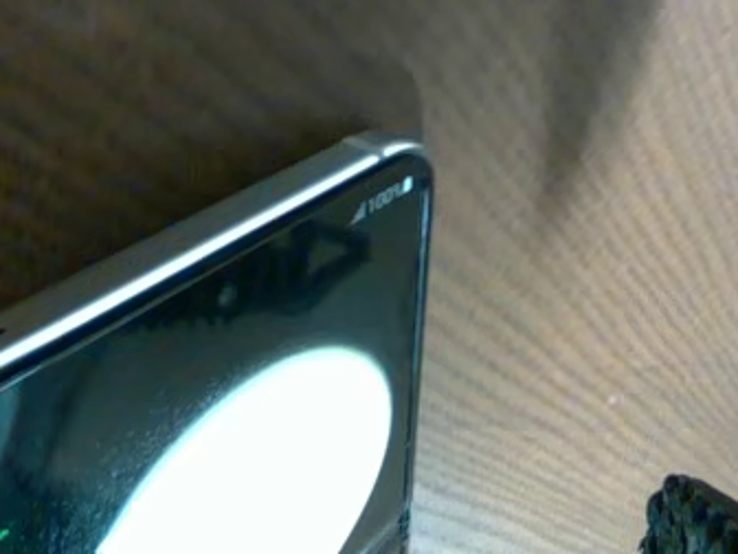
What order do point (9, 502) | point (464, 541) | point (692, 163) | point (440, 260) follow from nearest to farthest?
point (9, 502)
point (440, 260)
point (692, 163)
point (464, 541)

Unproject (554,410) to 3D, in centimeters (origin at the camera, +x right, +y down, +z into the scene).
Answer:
(4.2, 3.0, 16.5)

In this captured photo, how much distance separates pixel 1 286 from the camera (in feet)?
0.260

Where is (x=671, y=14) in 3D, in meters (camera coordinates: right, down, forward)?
(0.050, -0.043, 0.118)

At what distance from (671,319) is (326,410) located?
10.5 cm

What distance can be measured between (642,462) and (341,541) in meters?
0.121

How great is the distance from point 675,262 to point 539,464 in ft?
0.189

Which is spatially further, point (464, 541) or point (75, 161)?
point (464, 541)

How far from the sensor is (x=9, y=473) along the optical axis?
0.071 meters

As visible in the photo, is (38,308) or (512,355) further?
(512,355)

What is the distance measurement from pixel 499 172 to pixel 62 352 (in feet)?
0.237

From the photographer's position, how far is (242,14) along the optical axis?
0.257ft

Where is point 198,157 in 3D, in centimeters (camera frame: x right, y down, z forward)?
(-2.0, -1.4, 8.5)

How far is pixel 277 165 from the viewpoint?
9.1 cm

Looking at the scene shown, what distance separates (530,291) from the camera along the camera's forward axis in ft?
0.446

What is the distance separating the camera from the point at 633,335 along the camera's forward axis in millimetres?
168

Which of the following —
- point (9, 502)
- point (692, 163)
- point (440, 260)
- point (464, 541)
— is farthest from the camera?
point (464, 541)

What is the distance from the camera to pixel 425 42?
0.308ft

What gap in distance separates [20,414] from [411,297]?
57 mm

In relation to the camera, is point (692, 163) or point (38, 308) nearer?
point (38, 308)

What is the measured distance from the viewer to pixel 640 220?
14.4cm

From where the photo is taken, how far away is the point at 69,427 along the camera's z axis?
0.074 metres

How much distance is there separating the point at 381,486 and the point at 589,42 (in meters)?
0.082
